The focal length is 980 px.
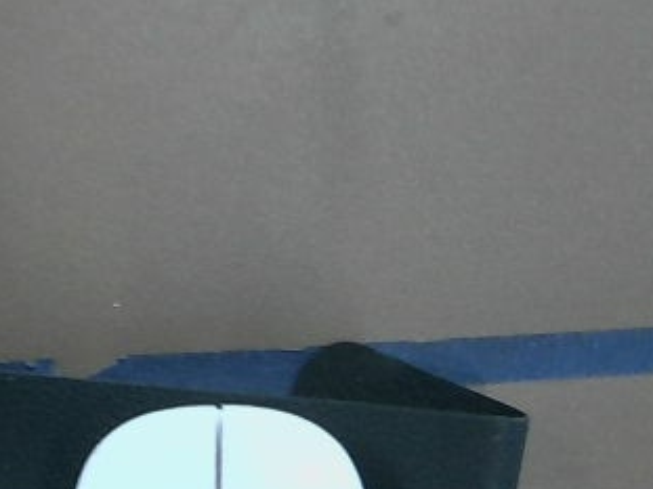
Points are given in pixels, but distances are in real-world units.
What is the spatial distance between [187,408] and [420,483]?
0.048m

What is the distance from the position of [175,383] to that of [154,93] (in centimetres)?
6.1

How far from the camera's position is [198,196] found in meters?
0.204

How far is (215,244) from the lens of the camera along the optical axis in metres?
0.204

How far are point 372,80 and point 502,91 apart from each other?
1.16 inches

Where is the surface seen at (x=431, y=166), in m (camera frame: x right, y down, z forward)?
(0.022, -0.017, 0.217)

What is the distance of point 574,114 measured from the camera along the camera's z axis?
0.226 m

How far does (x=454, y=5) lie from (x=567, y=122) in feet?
0.119

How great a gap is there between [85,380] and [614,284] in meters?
0.116

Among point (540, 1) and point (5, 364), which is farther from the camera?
point (540, 1)

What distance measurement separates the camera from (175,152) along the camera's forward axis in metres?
0.204

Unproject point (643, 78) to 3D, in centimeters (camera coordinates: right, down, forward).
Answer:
(7.1, -3.7, 23.1)

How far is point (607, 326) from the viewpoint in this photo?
0.729ft

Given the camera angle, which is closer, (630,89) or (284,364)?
(284,364)

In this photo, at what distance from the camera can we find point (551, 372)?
8.58 inches

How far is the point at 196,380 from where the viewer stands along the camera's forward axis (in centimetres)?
20.0

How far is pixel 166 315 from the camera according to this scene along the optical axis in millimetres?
200

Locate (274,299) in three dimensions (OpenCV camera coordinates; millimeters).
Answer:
(-11, 11, 205)

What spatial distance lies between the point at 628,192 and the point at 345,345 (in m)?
0.073

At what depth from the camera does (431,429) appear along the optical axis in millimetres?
194
